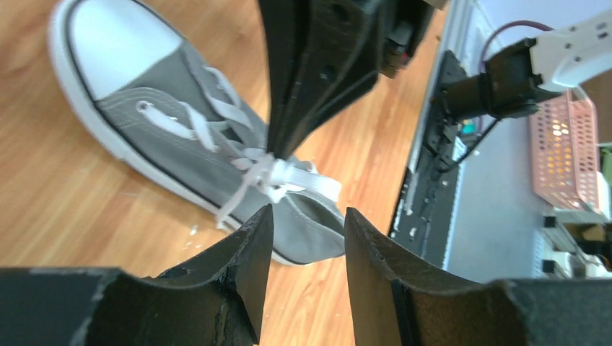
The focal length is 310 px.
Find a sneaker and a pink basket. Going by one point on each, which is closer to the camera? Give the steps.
Sneaker: pixel (158, 104), depth ≈ 19.3 cm
Pink basket: pixel (564, 122), depth ≈ 70.9 cm
Depths: 19.3 < 70.9
Answer: sneaker
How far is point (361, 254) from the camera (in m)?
0.101
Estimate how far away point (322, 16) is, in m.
0.110
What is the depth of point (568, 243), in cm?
77.3
